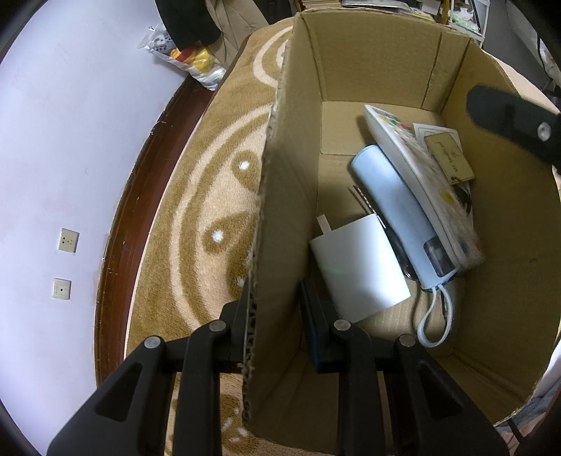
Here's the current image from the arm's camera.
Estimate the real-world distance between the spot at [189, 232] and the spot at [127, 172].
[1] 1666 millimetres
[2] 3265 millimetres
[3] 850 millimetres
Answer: [3]
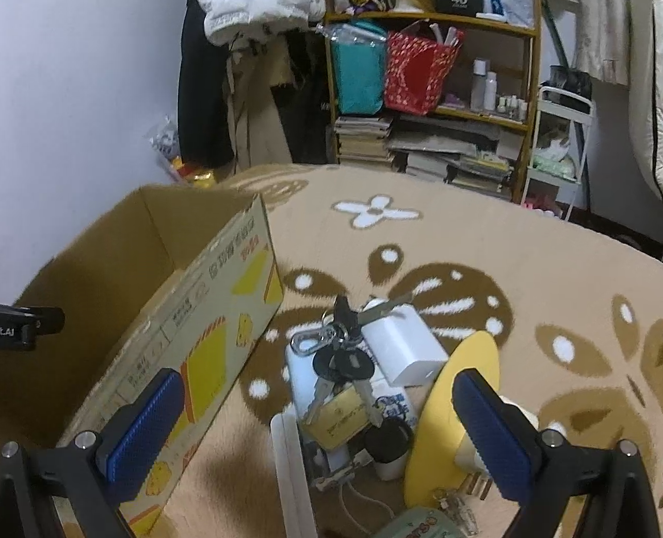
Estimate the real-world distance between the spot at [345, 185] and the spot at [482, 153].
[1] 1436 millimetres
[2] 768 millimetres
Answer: [2]
